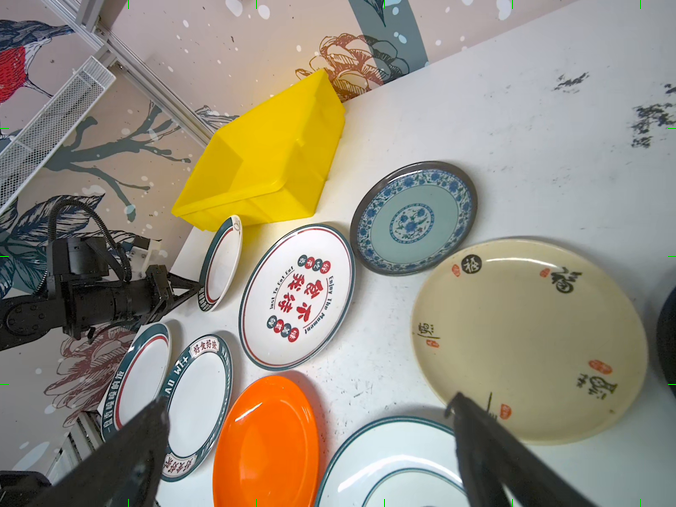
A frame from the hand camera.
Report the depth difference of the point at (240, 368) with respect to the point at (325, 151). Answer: -9.0 centimeters
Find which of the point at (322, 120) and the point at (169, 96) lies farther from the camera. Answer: the point at (169, 96)
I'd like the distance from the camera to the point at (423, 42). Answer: 48.7 centimeters
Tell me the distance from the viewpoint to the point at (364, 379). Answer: 30.0 centimeters
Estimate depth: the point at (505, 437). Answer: 7.9 centimeters
